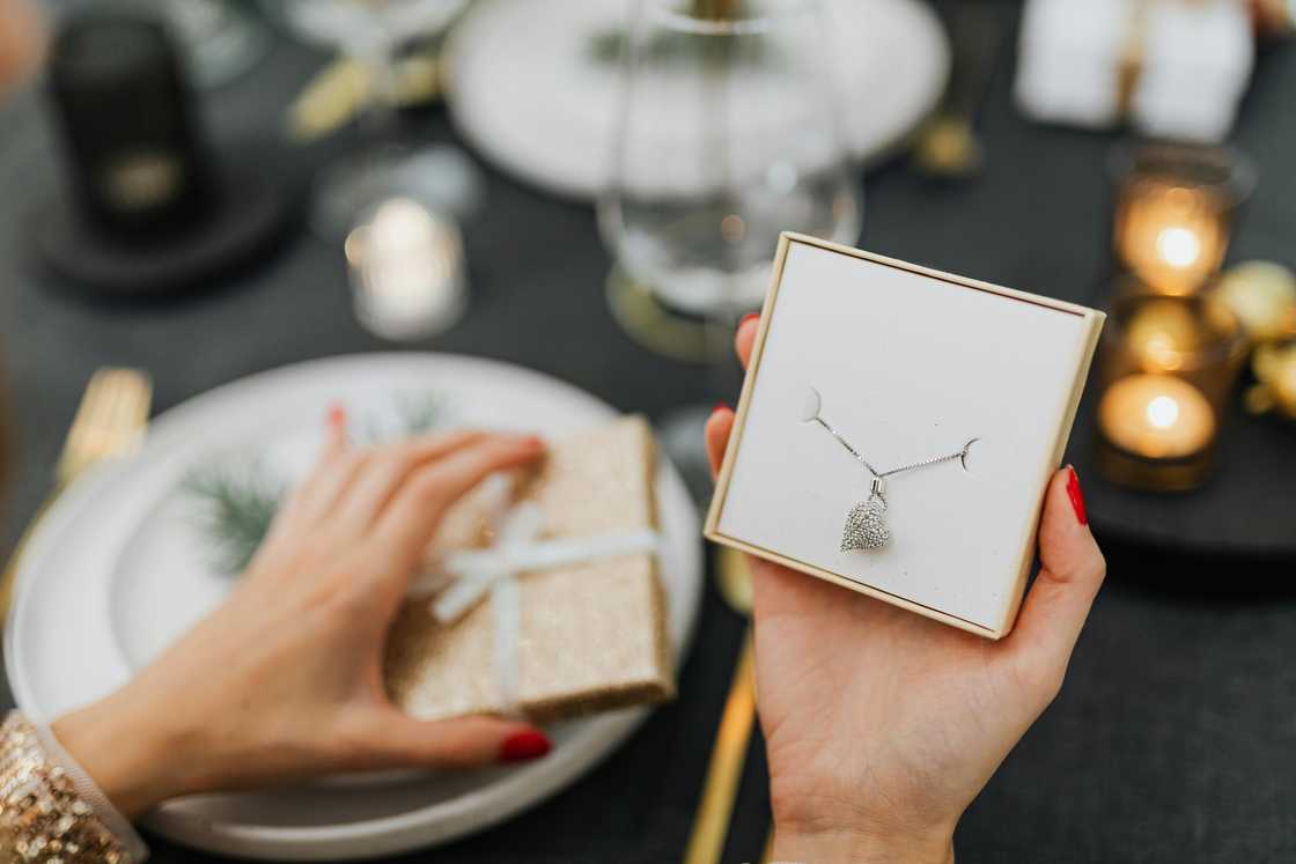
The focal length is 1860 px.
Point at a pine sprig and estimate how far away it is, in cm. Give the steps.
Location: (265, 493)
Opposite edges: (200, 526), (443, 399)
Span in pixels = √((443 − 200)² + (526 − 399)²) = 274 px
True span ≈ 9.1 cm
Depth = focal length × true span / span in pixels = 1860 × 9.1 / 274 = 61.8 cm
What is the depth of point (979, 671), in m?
0.484
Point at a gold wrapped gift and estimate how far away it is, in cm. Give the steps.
Location: (557, 604)
Opposite edges: (444, 718), (655, 453)
Span in pixels = √((655 − 444)² + (718 − 453)²) = 339 px
True span ≈ 10.0 cm
Depth = focal length × true span / span in pixels = 1860 × 10.0 / 339 = 54.9 cm
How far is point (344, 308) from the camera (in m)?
0.760
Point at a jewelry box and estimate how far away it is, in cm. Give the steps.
Location: (900, 432)
Opposite edges: (889, 260), (917, 611)
Span in pixels = √((917 − 889)² + (611 − 260)²) = 352 px
True span ≈ 9.0 cm
Depth = focal length × true span / span in pixels = 1860 × 9.0 / 352 = 47.6 cm
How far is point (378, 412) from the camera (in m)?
0.656
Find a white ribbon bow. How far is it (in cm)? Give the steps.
Location: (505, 574)
Opposite edges: (442, 624), (652, 530)
Span in pixels = √((652 − 442)² + (624 − 530)²) = 230 px
True span ≈ 7.0 cm
Depth = focal length × true span / span in pixels = 1860 × 7.0 / 230 = 56.6 cm
